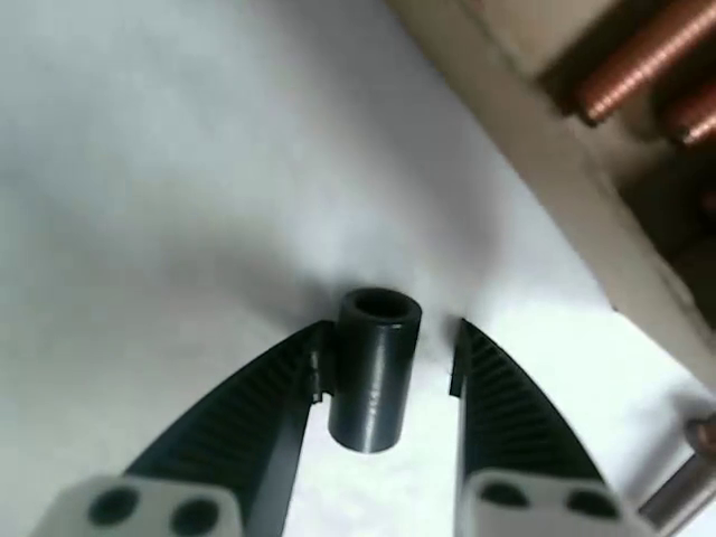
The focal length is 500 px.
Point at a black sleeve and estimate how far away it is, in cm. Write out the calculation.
Pixel: (375, 386)
Endpoints: (354, 450), (384, 288)
Size in pixels = √((384 - 354)² + (450 - 288)²) = 165 px
True size ≈ 4.3 cm
Distance = focal length × true size / size in pixels = 500 × 4.3 / 165 = 13.0 cm
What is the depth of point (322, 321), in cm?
12.9
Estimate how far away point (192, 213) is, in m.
0.119
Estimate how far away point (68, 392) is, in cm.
14.3
